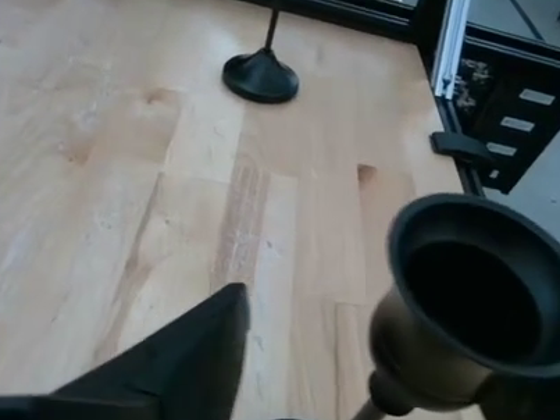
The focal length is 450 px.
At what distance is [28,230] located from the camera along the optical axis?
10.08 inches

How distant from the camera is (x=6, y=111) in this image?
0.32m

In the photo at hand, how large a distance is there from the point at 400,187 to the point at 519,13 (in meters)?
3.85

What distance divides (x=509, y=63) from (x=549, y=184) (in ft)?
5.77

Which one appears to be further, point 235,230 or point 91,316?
point 235,230

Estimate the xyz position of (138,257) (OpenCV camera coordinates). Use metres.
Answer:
(-0.080, 0.027, 0.258)

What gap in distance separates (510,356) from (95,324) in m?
0.20

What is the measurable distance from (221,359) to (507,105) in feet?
2.04

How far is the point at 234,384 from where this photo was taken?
0.306ft

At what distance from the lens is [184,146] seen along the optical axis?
0.33m

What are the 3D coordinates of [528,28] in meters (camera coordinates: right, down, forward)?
(1.830, -1.334, 3.219)

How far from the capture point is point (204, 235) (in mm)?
278

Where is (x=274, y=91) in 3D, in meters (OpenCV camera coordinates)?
(-0.004, -0.103, 0.393)

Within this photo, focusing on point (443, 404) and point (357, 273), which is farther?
point (357, 273)

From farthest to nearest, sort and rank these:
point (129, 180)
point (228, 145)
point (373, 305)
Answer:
1. point (228, 145)
2. point (129, 180)
3. point (373, 305)

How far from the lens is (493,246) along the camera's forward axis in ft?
0.26

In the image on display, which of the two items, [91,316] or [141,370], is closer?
[141,370]

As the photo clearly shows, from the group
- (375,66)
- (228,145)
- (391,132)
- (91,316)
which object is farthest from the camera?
(375,66)

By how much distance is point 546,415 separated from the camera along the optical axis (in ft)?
0.22

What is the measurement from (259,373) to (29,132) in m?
0.22

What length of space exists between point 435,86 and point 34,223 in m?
0.40

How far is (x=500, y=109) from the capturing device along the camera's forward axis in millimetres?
595

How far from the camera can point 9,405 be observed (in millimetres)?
37
